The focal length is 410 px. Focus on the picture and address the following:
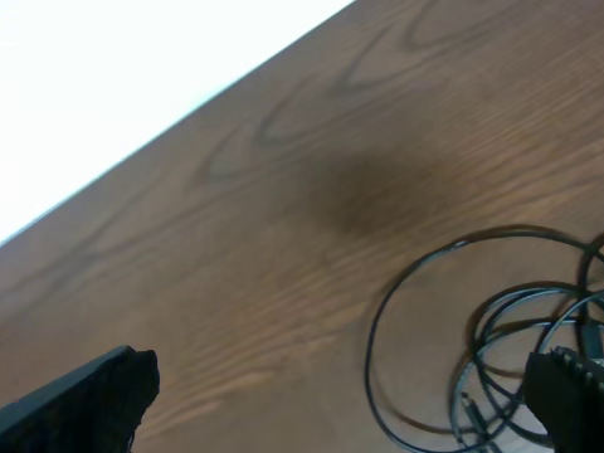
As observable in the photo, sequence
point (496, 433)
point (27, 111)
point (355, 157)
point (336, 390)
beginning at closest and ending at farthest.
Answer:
point (496, 433) < point (336, 390) < point (355, 157) < point (27, 111)

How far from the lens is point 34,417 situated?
66 mm

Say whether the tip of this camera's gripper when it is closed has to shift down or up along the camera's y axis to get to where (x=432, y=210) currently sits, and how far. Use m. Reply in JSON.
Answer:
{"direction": "up", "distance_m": 0.049}

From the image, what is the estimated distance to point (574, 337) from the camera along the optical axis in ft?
1.023

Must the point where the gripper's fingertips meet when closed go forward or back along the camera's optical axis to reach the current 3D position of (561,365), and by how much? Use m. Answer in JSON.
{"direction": "back", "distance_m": 0.018}

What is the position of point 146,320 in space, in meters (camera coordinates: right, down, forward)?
(-0.176, 0.107, 0.485)

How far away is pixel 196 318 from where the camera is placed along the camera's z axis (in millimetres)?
459

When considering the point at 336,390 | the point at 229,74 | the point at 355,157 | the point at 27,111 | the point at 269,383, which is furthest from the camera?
the point at 229,74

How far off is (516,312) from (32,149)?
561 mm

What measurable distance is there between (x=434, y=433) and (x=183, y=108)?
18.69 inches

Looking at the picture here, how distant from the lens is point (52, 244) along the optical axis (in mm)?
585

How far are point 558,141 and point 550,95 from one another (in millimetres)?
52

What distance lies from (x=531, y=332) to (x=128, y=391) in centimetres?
33.6

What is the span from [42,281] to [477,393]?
1.799ft

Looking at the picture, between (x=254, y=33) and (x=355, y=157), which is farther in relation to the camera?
(x=254, y=33)

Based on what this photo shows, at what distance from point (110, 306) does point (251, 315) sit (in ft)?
0.632

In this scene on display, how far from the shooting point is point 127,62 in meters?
0.472

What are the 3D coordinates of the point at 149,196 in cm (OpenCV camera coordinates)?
(-19.3, -3.8, 54.2)

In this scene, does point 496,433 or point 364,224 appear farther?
point 364,224

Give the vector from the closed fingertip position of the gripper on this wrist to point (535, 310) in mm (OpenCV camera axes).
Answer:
(190, 38, 234)

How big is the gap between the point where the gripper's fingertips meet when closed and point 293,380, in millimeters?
322

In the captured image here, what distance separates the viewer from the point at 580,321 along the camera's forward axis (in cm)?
31.2

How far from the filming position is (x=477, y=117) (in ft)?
1.315

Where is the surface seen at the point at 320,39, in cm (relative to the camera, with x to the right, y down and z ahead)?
(2.4, -23.5, 51.2)

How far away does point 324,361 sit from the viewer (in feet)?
1.276

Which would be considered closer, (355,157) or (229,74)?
(355,157)

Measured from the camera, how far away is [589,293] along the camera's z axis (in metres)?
0.315
